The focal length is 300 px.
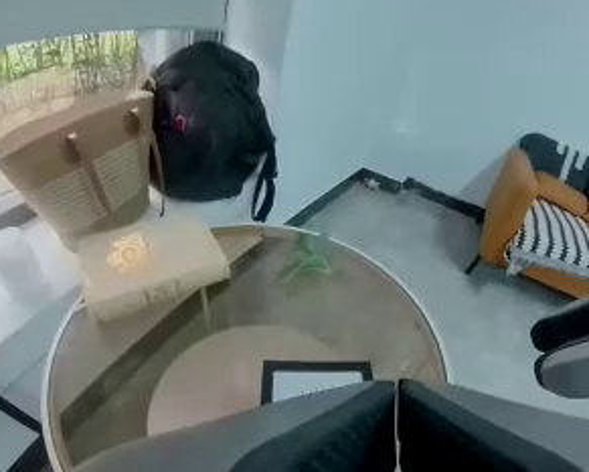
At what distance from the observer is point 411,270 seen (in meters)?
1.35

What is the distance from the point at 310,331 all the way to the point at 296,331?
40 mm

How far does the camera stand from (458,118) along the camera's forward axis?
5.175ft

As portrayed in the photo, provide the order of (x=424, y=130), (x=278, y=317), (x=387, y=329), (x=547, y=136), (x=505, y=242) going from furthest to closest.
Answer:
(x=424, y=130)
(x=547, y=136)
(x=505, y=242)
(x=278, y=317)
(x=387, y=329)

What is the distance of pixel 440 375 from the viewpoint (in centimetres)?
44.1

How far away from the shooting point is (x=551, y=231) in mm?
1019

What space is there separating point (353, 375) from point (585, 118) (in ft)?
6.14

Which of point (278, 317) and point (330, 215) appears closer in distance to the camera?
point (278, 317)

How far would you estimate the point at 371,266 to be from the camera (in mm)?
634

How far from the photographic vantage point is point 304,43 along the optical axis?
90.0cm

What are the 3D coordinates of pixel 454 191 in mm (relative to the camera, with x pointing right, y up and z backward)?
(1025, 300, -1801)

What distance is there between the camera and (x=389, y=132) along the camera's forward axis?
6.096ft

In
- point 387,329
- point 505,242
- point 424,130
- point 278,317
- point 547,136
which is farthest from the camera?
point 424,130

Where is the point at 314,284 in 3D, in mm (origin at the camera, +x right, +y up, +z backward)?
(42, -107, -681)

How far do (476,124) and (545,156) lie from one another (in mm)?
456

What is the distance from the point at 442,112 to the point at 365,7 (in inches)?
33.36

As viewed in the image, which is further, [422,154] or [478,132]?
[422,154]

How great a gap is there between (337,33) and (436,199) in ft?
4.26

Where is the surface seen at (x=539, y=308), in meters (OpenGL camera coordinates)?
(1.159, -0.373, -1.151)

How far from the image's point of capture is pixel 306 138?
1.20 metres

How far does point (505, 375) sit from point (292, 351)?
0.82 m

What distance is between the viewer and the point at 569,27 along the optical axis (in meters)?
0.99
